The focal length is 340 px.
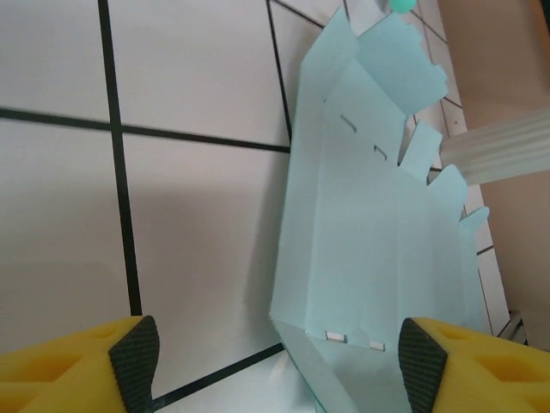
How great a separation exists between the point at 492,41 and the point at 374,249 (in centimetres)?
46.5

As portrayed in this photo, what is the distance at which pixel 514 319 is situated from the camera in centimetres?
47.2

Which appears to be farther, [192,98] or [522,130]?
[522,130]

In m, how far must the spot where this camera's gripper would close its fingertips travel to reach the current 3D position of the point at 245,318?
0.060

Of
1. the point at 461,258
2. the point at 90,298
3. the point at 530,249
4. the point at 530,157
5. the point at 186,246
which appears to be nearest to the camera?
the point at 90,298

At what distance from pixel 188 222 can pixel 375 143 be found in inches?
7.27

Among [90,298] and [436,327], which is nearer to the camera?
[436,327]

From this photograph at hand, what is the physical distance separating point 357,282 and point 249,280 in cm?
8.9

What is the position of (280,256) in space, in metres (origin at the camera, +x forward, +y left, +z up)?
(0.167, -0.004, -0.024)

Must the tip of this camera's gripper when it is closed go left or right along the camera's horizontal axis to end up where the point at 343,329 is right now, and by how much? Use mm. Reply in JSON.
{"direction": "right", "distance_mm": 39}

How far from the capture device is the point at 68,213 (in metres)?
0.110

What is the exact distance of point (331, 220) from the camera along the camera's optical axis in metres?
0.209

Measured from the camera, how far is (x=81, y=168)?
115 mm

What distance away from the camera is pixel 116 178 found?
0.403 ft

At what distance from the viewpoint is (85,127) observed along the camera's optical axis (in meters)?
0.119

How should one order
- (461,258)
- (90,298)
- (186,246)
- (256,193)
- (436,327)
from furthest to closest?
(461,258), (256,193), (186,246), (90,298), (436,327)

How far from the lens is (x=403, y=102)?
29.9 cm

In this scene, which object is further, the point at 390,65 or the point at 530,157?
the point at 530,157

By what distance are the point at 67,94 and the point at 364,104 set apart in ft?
0.705

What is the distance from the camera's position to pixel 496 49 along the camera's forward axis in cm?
50.4

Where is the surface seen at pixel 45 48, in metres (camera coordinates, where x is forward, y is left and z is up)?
(0.114, 0.077, 0.054)

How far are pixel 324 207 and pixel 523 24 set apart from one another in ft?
1.644

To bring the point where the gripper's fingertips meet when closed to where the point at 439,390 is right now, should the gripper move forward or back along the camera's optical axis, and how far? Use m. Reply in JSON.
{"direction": "back", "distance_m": 0.022}

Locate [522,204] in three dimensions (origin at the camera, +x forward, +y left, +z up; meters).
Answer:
(0.481, -0.356, 0.006)

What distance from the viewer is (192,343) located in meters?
0.131

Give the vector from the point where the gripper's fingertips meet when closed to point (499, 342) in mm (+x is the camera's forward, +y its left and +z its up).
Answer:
(-21, -48, 5)

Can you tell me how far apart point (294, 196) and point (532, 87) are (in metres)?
0.495
